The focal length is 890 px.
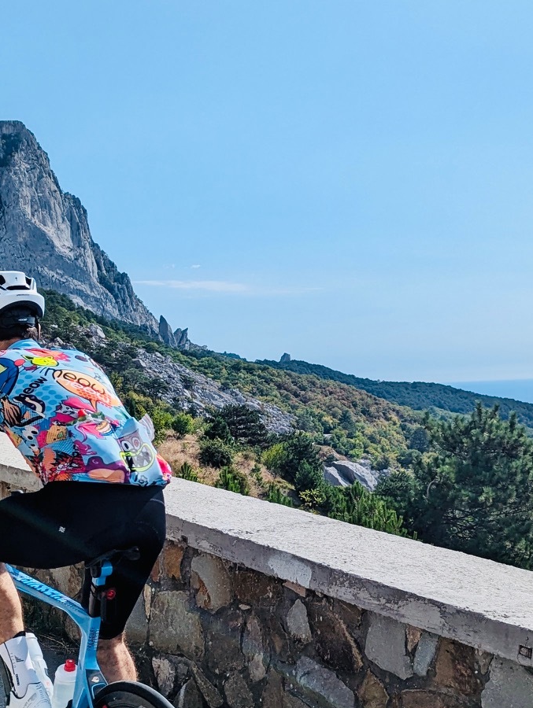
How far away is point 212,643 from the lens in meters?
4.01

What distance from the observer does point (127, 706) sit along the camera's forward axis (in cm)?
259

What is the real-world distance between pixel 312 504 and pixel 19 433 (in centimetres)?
3664

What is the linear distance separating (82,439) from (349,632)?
1.41 metres

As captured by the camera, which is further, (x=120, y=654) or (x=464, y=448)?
(x=464, y=448)

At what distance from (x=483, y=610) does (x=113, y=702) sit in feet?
4.03

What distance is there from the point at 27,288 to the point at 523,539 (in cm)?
3607

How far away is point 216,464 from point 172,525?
41.3 m

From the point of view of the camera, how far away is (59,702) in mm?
2756

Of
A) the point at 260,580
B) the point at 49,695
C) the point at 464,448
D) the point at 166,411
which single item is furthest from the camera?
the point at 166,411

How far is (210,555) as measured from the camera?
4036mm

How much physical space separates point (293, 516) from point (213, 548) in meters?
0.59

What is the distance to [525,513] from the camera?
39.0 meters

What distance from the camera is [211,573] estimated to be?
4030 millimetres

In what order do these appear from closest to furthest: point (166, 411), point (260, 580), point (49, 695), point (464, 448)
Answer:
1. point (49, 695)
2. point (260, 580)
3. point (464, 448)
4. point (166, 411)

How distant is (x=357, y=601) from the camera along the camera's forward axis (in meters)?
3.27

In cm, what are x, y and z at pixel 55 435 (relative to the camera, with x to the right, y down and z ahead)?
(-64, 25, 266)

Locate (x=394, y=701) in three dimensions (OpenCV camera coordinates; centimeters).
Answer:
(47, 129, 320)

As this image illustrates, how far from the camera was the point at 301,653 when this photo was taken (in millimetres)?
3591

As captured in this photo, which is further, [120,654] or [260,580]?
[260,580]

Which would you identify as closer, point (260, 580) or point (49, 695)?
point (49, 695)

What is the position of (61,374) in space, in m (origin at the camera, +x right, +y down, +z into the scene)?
(-0.65, 0.07, 2.80)

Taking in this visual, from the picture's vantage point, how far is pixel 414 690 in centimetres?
313
